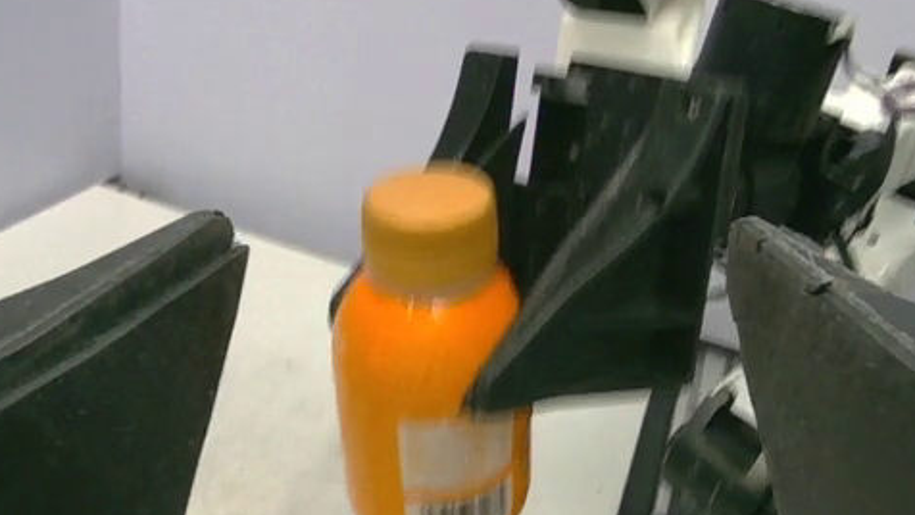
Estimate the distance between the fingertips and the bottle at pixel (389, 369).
10.1 centimeters away.

